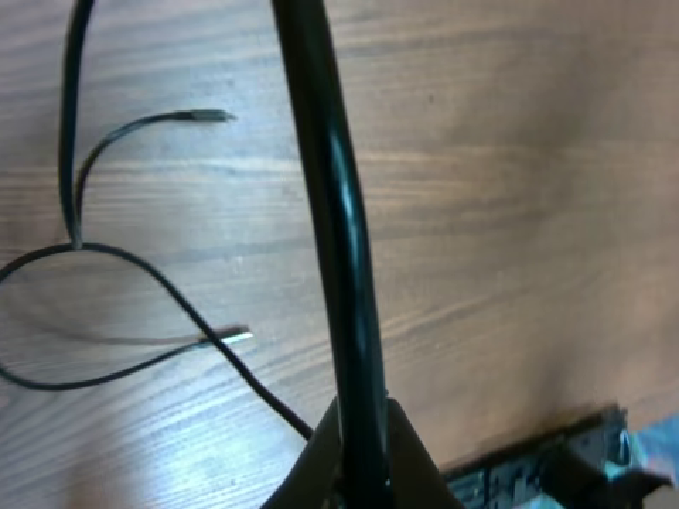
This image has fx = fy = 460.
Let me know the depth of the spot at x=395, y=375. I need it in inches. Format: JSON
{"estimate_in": 18.8}
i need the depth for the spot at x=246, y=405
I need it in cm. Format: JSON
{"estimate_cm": 42.4}
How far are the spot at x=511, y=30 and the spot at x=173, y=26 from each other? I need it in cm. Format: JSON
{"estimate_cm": 32.1}
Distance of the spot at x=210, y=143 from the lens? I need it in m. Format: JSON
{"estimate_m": 0.372}
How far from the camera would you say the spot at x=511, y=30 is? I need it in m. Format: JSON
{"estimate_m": 0.453}
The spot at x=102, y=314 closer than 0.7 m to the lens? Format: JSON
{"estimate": true}
